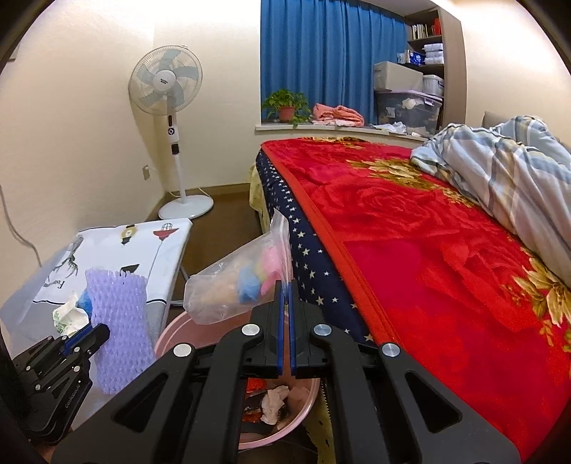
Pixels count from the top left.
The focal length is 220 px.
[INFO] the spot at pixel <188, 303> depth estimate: 0.139 m.
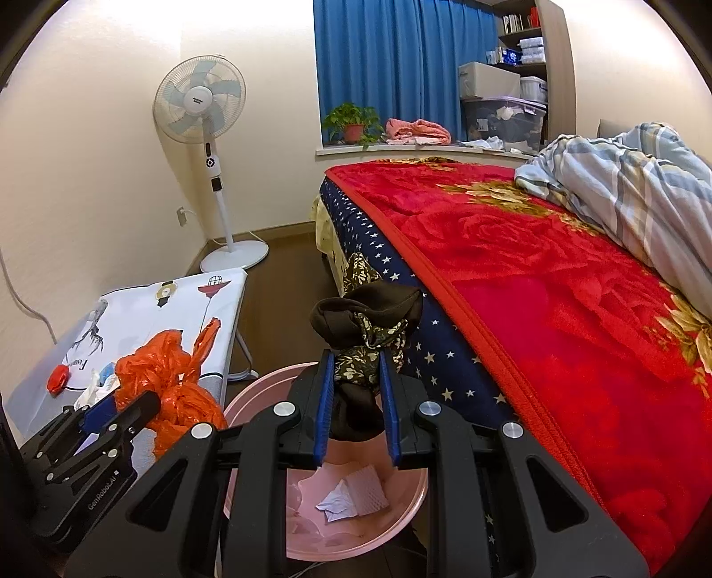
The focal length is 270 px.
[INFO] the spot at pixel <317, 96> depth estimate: 1.207 m.
